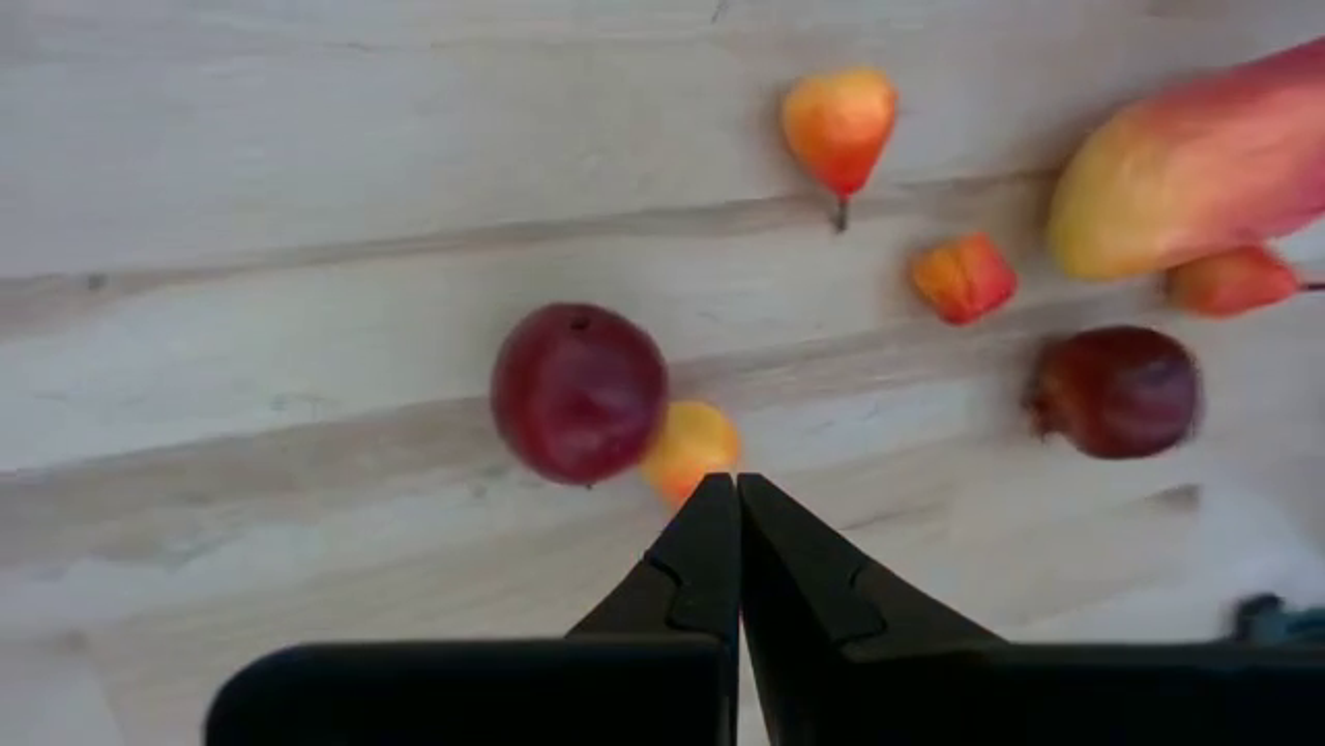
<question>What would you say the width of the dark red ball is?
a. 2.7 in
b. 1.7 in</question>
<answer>b</answer>
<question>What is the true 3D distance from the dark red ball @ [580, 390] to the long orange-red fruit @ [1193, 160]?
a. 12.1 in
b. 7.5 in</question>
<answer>b</answer>
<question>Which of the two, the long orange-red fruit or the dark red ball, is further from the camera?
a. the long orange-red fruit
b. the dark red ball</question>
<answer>a</answer>
